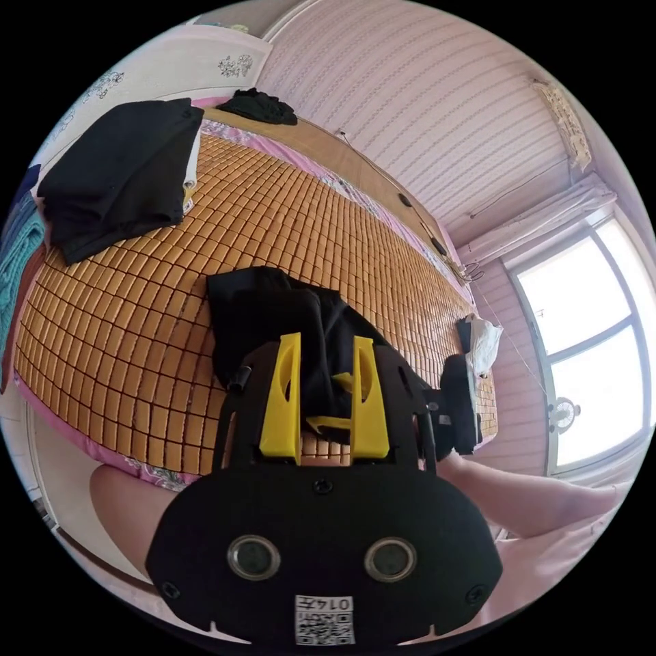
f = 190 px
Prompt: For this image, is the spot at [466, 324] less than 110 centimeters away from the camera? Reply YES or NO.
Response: YES.

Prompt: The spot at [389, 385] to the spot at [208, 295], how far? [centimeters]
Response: 24.5 centimeters.

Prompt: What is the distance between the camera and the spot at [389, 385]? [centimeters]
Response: 8.5 centimeters.

